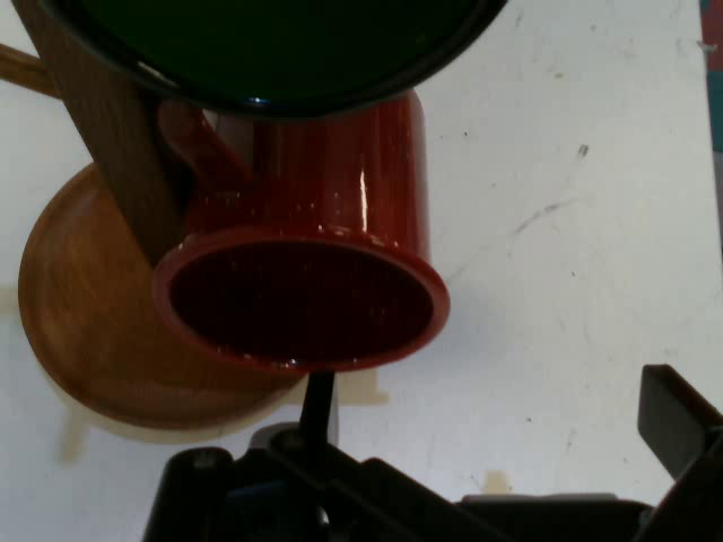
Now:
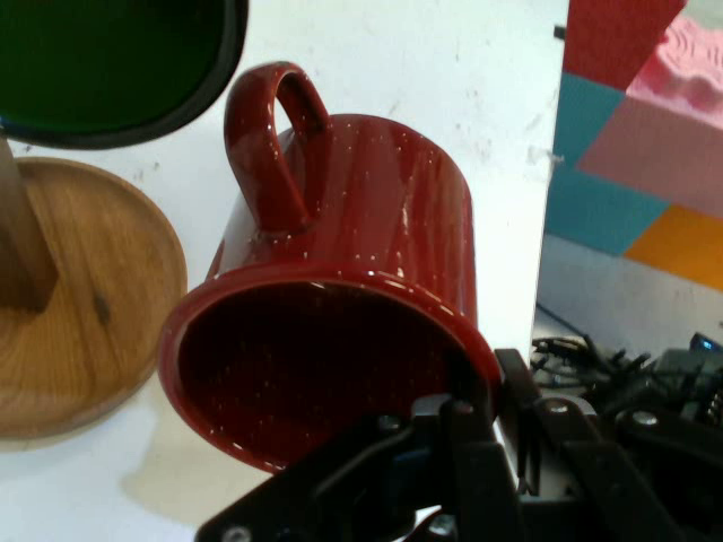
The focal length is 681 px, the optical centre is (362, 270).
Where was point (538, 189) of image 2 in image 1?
[695, 85]
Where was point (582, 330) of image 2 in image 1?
hidden
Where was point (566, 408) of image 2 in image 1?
on the gripper
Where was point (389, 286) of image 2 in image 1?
moved
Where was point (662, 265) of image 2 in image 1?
out of view
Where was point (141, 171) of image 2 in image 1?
hidden
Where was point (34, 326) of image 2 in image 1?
hidden
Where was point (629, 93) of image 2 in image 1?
out of view
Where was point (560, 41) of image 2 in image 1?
out of view
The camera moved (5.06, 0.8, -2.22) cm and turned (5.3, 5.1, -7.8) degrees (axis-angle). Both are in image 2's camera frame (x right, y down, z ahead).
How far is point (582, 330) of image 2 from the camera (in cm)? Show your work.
In image 1: hidden, so can't triangulate
Estimated depth ≈ 116.6 cm
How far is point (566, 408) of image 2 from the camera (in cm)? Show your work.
In image 1: it moves with the camera, so can't triangulate
Estimated depth ≈ 14.0 cm
